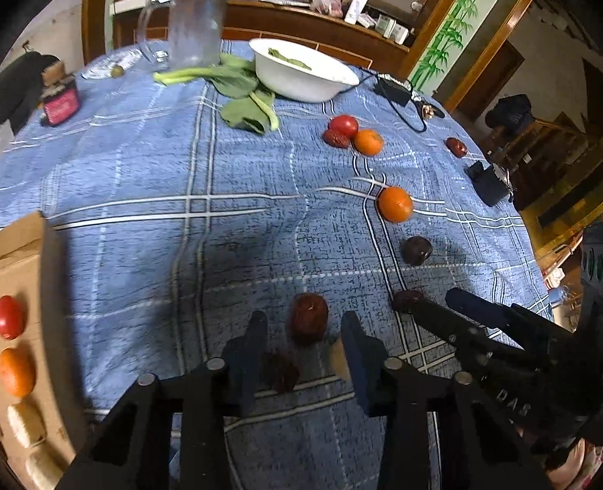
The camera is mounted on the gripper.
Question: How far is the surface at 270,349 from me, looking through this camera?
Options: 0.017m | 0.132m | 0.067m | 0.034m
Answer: 0.132m

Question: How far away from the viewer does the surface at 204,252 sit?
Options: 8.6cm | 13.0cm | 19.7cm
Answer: 13.0cm

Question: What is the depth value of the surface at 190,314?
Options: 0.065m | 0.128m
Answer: 0.128m

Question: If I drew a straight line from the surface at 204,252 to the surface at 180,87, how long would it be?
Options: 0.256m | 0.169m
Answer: 0.256m

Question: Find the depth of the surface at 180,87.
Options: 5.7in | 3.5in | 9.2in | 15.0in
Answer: 9.2in

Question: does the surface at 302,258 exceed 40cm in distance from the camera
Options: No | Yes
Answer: No

